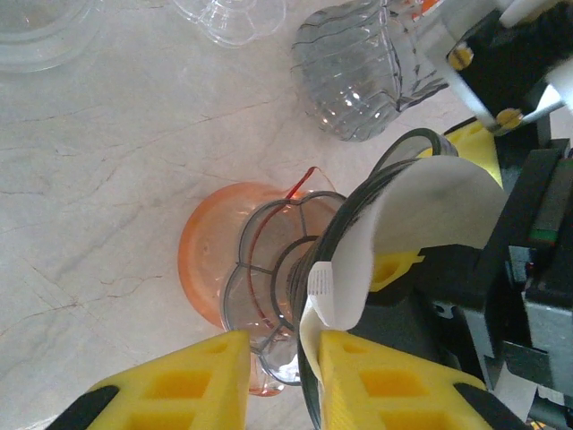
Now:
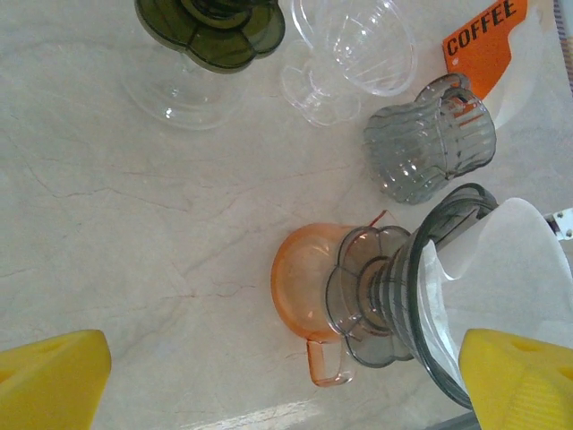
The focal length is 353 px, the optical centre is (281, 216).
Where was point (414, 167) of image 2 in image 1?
[356, 95]
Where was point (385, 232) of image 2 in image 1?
[310, 202]
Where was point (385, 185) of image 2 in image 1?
[324, 121]
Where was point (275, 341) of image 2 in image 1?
[198, 336]
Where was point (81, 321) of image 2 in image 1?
out of view
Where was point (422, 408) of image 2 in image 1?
hidden
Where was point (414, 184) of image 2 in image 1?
[361, 116]
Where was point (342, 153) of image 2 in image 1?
[266, 82]
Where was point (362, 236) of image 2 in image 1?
[275, 215]
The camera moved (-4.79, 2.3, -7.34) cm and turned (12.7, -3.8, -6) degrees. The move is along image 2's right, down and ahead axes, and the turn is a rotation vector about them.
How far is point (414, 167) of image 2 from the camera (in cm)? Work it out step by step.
Same point in image 1: (356, 95)
Lens distortion: small
With the camera's turn undone = (356, 95) rotated by (-12.7, 3.8, 6) degrees = (385, 185)
Parallax in x = 385 - 414 = -29 px
Pixels from centre = 385 - 281 = 104 px
Depth = (focal length * move right - pixels from centre * move ahead) / parallax = (353 * (-4.79) - 104 * (-7.34)) / (-29) = (-1690.87 - (-763.36)) / (-29) = -927.51 / (-29) = 32.0 cm
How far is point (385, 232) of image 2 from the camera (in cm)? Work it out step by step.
Same point in image 1: (310, 202)
Lens distortion: small
With the camera's turn undone = (310, 202) rotated by (-12.7, 3.8, 6) degrees = (332, 286)
Parallax in y = 286 - 232 = 54 px
Pixels from centre = 286 - 216 = 70 px
Depth = (focal length * move down - pixels from centre * move ahead) / parallax = (353 * 2.3 - 70 * (-7.34)) / 54 = (811.9 - (-513.8)) / 54 = 1325.7 / 54 = 24.6 cm
